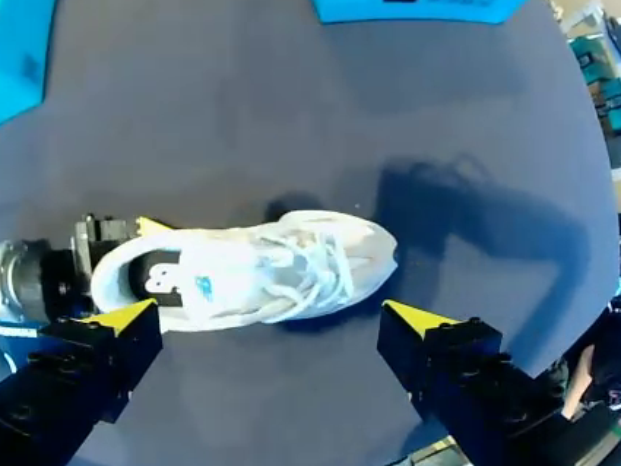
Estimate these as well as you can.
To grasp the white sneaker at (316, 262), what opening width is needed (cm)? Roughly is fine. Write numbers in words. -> eight centimetres
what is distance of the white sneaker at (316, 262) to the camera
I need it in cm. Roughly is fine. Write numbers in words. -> twenty-five centimetres
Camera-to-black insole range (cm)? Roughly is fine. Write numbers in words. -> twenty-eight centimetres
